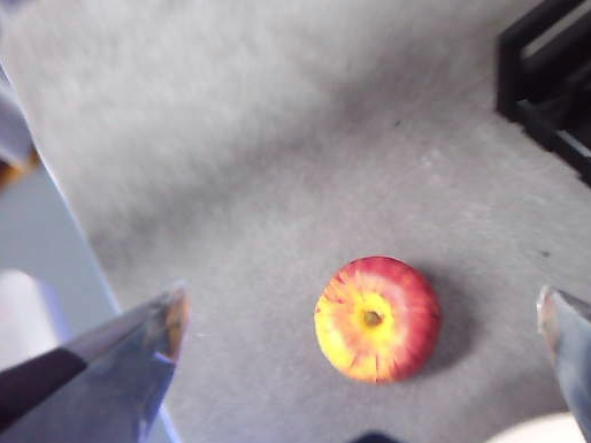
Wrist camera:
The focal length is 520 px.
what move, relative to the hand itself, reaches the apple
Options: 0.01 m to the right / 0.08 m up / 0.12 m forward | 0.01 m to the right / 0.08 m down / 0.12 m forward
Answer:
0.01 m to the right / 0.08 m down / 0.12 m forward
